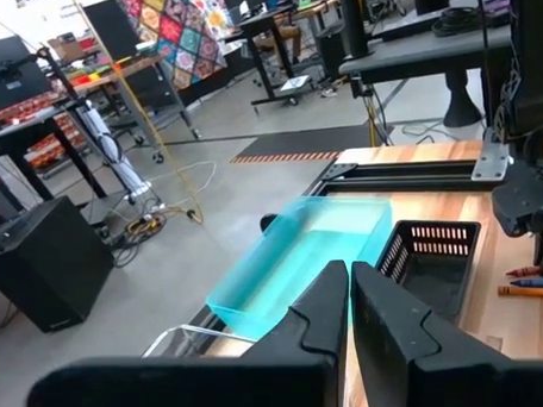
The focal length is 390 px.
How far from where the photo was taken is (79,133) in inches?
160.20

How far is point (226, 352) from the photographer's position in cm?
52.6

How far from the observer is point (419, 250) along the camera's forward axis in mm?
525

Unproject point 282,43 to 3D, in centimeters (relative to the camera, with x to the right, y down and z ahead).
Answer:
(14.7, -193.1, 468.5)

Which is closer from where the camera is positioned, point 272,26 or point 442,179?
point 442,179

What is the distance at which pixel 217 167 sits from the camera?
3.72 m

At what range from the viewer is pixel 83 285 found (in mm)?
2478

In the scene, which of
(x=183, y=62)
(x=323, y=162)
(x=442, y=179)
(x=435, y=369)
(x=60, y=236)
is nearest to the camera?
(x=435, y=369)

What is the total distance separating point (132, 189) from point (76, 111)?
786 mm

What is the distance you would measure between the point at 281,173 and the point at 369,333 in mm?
3018

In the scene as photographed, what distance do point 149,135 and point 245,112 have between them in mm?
1172

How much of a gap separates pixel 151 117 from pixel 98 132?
1.57 meters

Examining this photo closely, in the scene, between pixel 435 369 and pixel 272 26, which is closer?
pixel 435 369

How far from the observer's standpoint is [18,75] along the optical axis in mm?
3010

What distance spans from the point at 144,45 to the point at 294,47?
1885 millimetres

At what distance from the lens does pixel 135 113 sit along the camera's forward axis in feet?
14.17

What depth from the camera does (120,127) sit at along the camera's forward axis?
4949 millimetres

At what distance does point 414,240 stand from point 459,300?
14.0 centimetres

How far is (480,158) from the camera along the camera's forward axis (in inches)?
24.97

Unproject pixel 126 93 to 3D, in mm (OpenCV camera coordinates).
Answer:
(-1431, -1101, 4042)

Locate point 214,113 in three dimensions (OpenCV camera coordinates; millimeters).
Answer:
(-760, -1235, 5443)

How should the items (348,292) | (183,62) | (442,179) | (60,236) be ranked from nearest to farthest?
(348,292)
(442,179)
(60,236)
(183,62)

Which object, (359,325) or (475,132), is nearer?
(359,325)
